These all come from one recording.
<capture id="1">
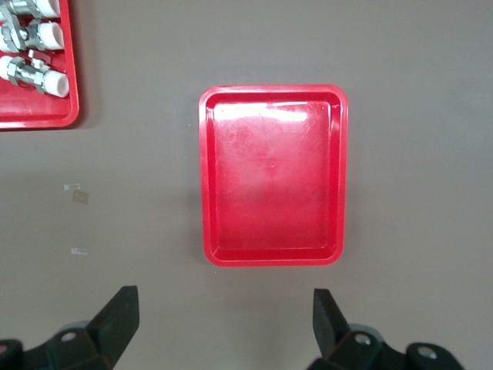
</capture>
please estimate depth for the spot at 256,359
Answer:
It's 0.629 m away.
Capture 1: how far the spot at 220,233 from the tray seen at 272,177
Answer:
Around 0.152 m.
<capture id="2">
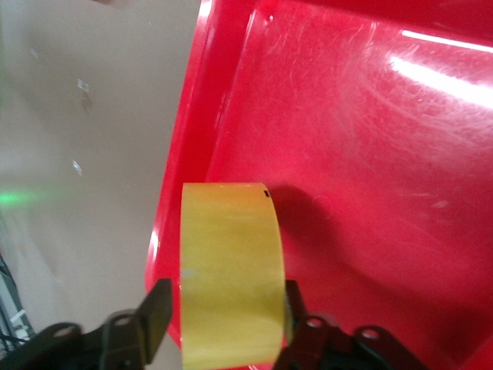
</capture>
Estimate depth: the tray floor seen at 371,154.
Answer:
It's about 0.172 m away.
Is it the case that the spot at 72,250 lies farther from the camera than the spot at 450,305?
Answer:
yes
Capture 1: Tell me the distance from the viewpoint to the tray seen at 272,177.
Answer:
0.569 m from the camera.
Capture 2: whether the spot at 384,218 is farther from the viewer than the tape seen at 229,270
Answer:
yes
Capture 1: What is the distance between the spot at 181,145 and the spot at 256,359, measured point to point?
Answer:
Best guess: 0.471 m.
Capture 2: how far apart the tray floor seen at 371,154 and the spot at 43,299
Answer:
approx 0.848 m
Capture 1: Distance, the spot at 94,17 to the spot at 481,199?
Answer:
0.800 m or so.
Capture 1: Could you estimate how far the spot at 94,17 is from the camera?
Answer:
I'd estimate 0.527 m.
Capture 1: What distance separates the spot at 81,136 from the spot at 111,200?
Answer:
Around 0.134 m.
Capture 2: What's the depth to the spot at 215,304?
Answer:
Approximately 0.132 m.
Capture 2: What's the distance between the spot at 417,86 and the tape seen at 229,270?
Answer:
I'd say 0.132 m.
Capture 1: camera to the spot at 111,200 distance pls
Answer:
I'd estimate 0.579 m.
